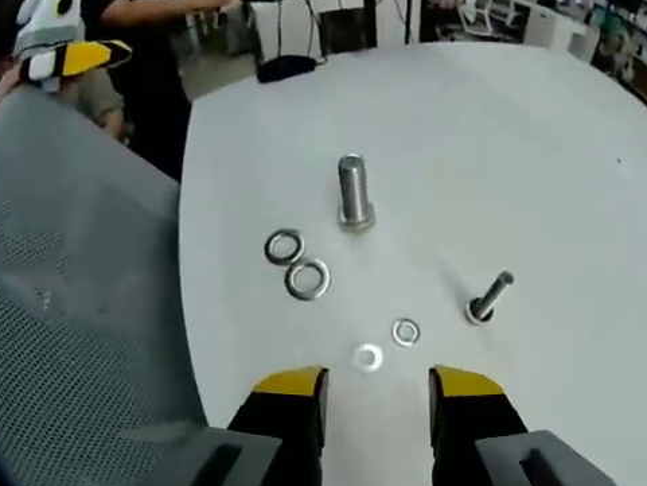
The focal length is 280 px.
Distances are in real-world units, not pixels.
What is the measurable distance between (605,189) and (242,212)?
0.431 m

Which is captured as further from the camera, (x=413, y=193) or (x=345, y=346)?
(x=413, y=193)

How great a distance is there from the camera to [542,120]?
0.306 m

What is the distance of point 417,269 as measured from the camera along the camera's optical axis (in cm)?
20.8

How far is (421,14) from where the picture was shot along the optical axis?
5.538ft

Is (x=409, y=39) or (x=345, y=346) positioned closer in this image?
(x=345, y=346)

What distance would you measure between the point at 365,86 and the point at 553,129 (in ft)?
0.977

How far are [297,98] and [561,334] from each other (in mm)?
441

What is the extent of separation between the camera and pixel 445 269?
0.204 metres

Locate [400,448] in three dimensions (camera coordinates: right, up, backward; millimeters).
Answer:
(42, -128, -139)

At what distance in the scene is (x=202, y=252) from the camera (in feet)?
0.834

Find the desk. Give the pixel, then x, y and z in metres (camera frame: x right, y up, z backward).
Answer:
(561, 163), at (0.288, 0.101, -0.252)

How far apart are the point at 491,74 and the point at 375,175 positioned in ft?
1.261

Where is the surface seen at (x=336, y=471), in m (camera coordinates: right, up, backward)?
(0.002, -0.143, -0.137)

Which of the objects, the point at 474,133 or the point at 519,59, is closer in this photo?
the point at 474,133

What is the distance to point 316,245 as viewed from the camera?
23.6 centimetres

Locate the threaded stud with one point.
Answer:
(487, 298)

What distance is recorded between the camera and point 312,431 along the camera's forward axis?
75 mm

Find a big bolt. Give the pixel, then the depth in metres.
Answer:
[355,190], 0.200 metres

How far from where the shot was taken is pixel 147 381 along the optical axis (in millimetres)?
189
